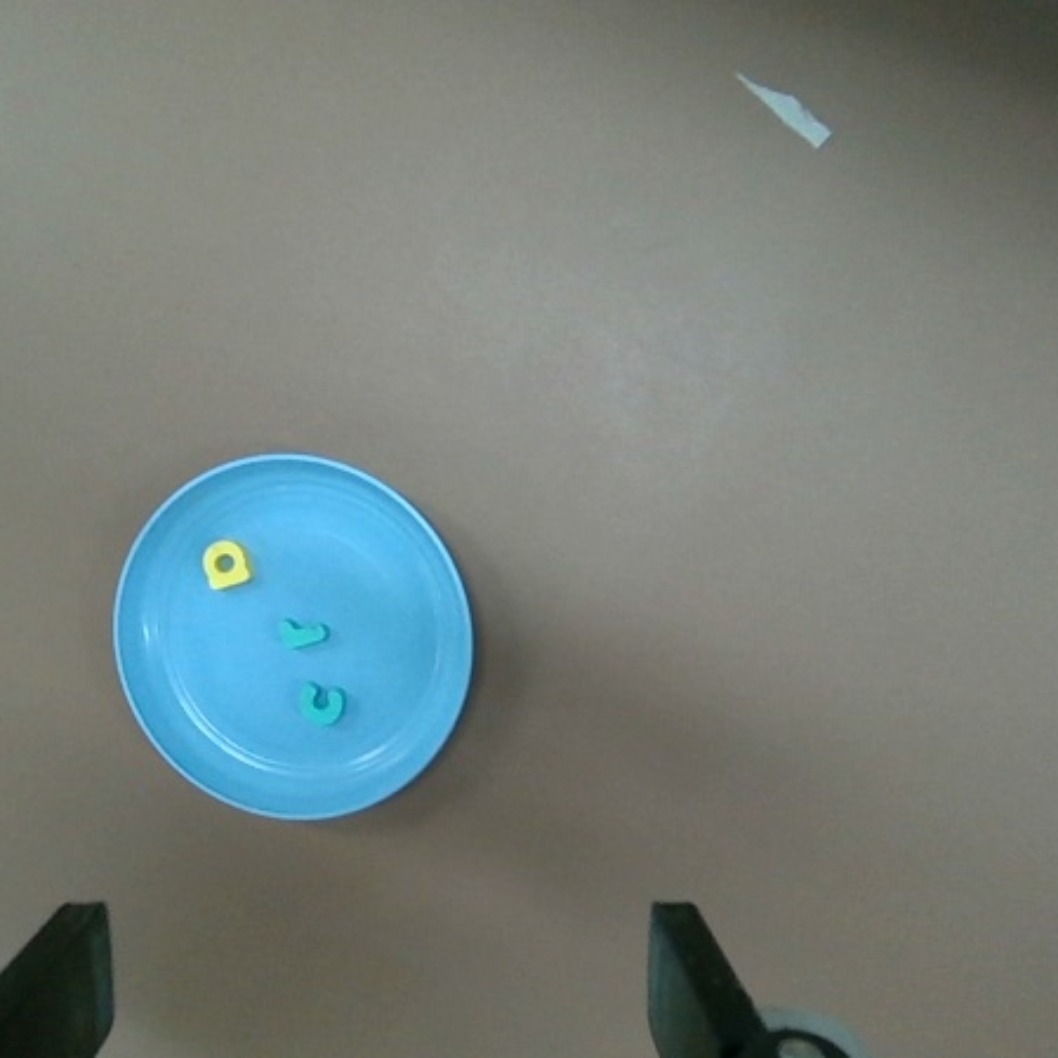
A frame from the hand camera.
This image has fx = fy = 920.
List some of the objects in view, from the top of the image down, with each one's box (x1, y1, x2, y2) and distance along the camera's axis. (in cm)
- white paper scrap: [738, 73, 832, 148], 44.5 cm
- blue plate: [113, 455, 474, 820], 50.4 cm

